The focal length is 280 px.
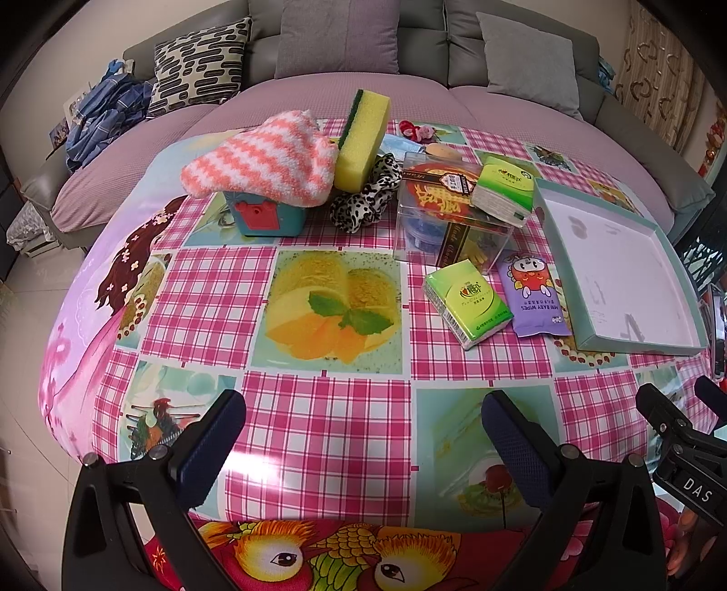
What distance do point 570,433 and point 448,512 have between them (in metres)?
0.114

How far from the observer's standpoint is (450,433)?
0.553 ft

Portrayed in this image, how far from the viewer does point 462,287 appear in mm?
205

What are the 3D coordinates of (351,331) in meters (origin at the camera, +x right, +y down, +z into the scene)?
(-0.008, 0.014, 0.212)

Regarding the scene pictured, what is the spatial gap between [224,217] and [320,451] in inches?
10.57

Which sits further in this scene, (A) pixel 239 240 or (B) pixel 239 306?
(A) pixel 239 240

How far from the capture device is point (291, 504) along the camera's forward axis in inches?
5.65

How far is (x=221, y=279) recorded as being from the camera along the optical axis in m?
0.239

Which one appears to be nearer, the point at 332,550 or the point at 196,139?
the point at 332,550

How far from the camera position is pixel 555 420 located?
166 mm

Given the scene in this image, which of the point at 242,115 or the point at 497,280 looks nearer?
the point at 497,280

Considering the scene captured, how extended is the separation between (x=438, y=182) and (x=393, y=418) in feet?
0.620

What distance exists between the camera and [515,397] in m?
0.180

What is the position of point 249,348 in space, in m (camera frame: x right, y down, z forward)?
(-0.088, 0.028, 0.204)

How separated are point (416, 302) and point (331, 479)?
150mm

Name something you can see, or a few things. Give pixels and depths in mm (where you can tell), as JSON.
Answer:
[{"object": "empty teal-rimmed tray", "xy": [552, 237], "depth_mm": 247}, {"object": "purple wipes pack", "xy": [532, 296], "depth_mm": 212}, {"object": "clear plastic box", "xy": [450, 218]}, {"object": "face mask", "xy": [400, 146], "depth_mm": 325}, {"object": "pink-and-white fuzzy sock", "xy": [268, 159], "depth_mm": 179}, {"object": "yellow-green sponge", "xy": [361, 137], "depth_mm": 202}]

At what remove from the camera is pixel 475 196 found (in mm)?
187

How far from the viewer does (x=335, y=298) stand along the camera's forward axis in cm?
22.8
